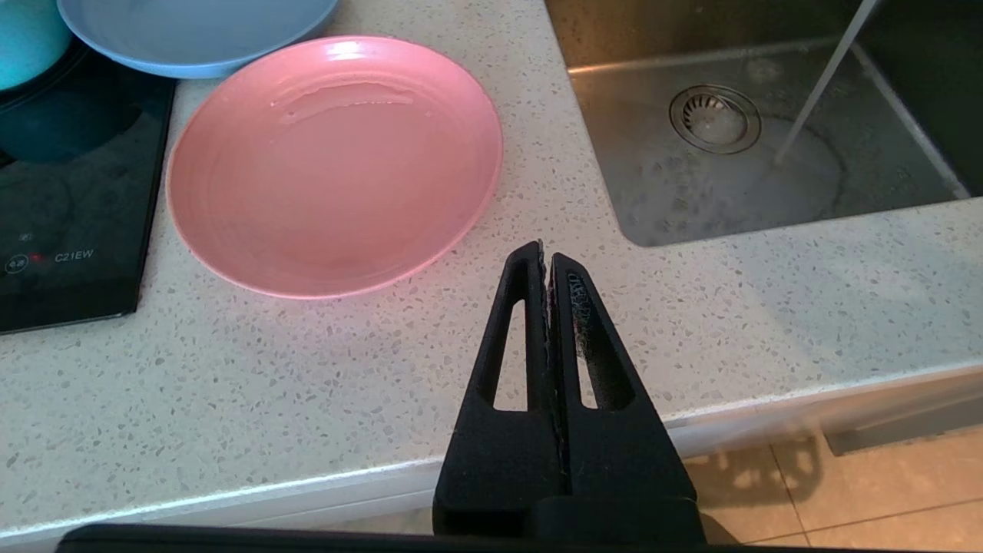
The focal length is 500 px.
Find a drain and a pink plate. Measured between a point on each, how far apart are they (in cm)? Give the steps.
Drain: pixel (715, 117), depth ≈ 64.7 cm
Pink plate: pixel (332, 171), depth ≈ 33.7 cm
Gap in the image plane ≈ 42.2 cm
Depth gap = 64.7 - 33.7 = 31.0 cm
Total distance = √(gap in the image plane² + depth gap²) = √(42.2² + 31.0²) = 52.4 cm
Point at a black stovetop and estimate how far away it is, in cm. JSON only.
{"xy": [83, 117], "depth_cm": 35.1}
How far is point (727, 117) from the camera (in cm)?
64.6
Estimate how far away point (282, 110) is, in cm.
35.5
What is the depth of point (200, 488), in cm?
24.5
